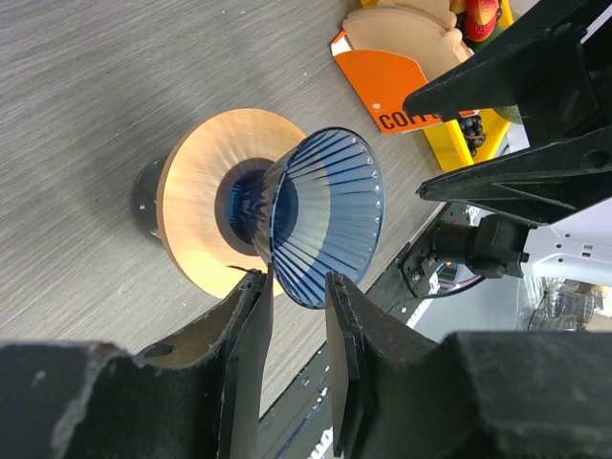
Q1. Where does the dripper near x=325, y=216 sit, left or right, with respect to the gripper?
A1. Right.

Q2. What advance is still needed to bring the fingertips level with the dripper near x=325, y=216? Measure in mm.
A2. 78mm.

